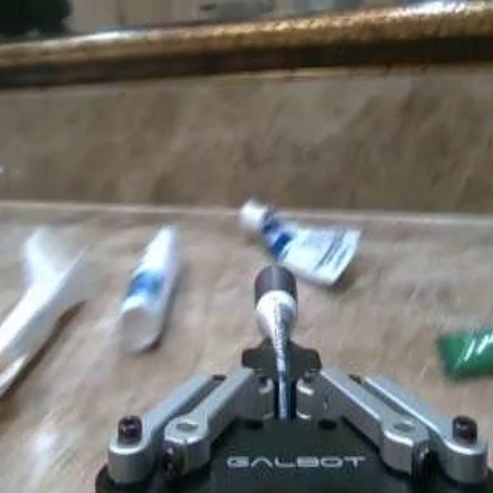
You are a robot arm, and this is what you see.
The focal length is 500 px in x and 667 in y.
is the tubes over 0.096 m wide
True or false? False
The tubes length? 0.129 m
Give me the direct distance from the stick to the tubes. 0.101 m
